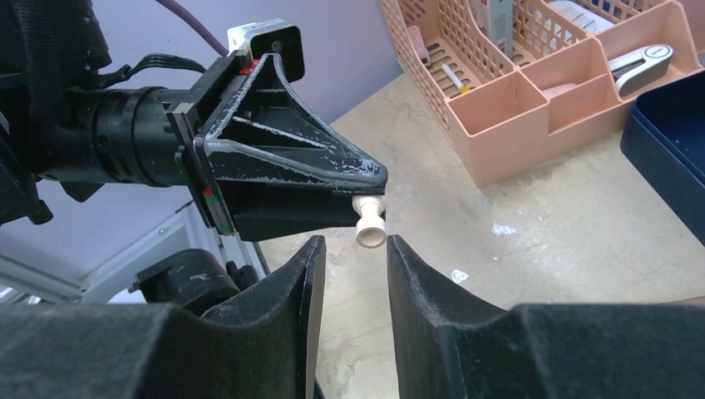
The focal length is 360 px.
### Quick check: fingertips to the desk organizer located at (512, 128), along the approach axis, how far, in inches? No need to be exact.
8

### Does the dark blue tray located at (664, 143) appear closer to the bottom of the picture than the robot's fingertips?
no

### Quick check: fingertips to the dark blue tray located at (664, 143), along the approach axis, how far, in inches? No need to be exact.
6

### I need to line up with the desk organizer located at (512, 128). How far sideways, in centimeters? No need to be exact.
15 right

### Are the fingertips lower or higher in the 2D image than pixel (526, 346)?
higher

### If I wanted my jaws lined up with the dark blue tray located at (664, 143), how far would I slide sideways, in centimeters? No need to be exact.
27 right

